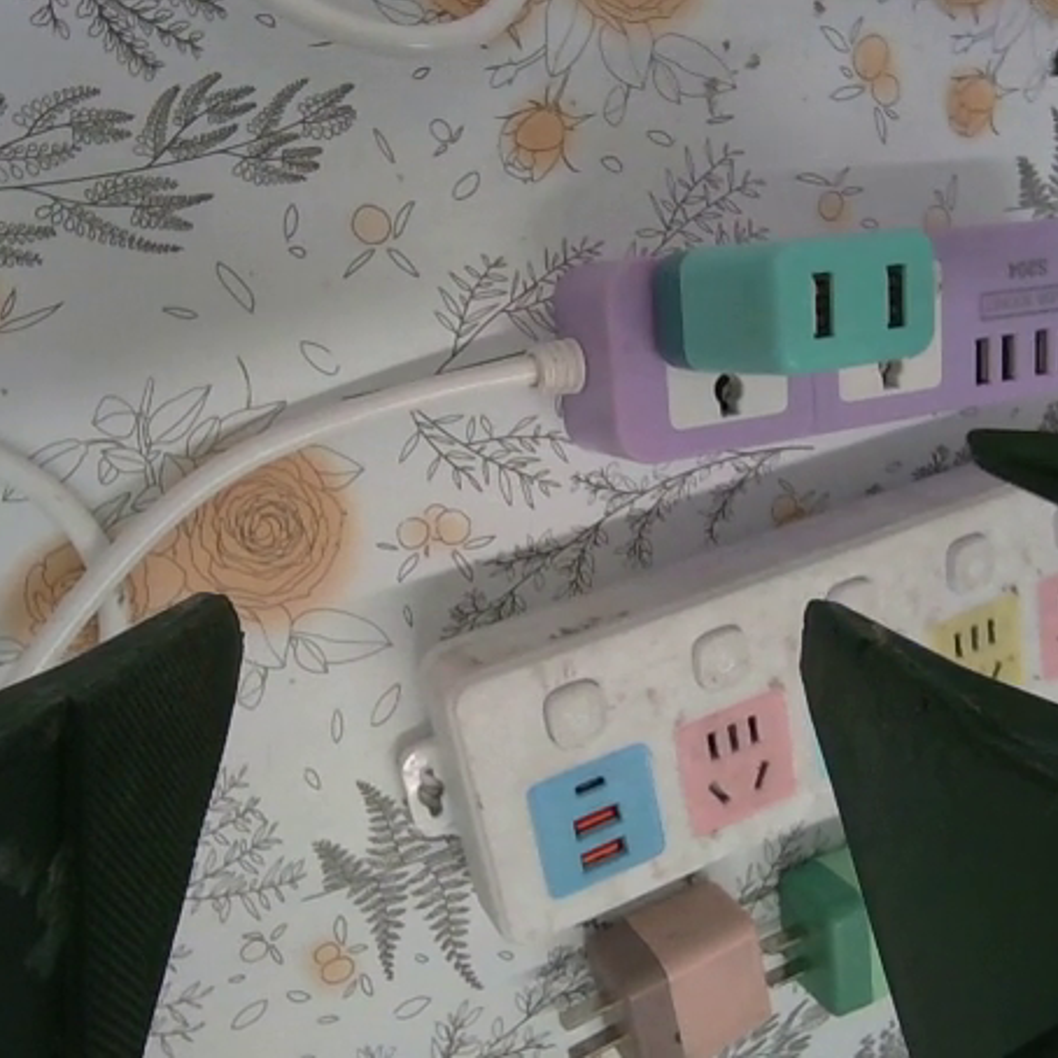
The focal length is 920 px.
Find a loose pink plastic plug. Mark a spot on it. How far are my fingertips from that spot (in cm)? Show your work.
Where the fingertips would meet: pixel (516, 615), depth ≈ 14.9 cm
Loose pink plastic plug: pixel (669, 989), depth ≈ 25.4 cm
Ahead = object depth − fingertip depth = 25.4 − 14.9 = 10.5 cm
Right of the fingertips ≈ 4.4 cm
Down from the fingertips ≈ 11.8 cm
Total distance = √(ahead² + right² + down²) = √(10.5² + 4.4² + 11.8²) = 16.4 cm
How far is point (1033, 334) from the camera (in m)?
0.254
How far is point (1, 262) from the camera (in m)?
0.193
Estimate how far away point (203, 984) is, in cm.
23.6
